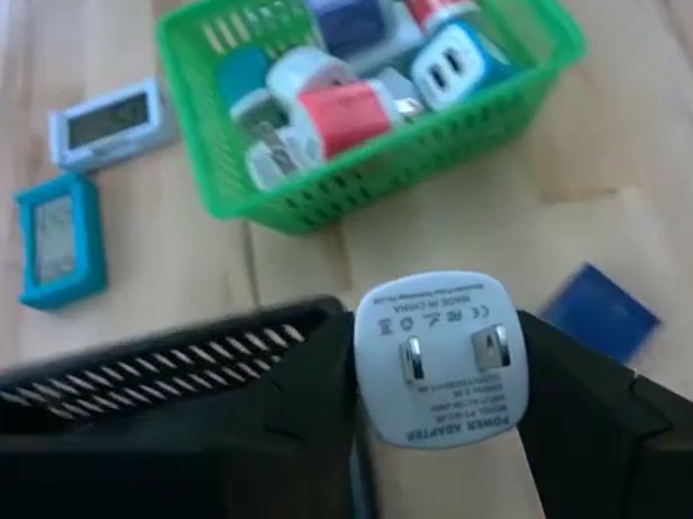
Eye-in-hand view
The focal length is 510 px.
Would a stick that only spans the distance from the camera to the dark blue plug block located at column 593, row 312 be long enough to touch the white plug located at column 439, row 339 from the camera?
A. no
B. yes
B
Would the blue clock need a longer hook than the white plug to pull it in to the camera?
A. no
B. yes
B
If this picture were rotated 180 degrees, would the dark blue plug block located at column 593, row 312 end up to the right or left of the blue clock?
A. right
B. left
B
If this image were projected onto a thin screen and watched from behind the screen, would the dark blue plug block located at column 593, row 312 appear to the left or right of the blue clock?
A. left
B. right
A
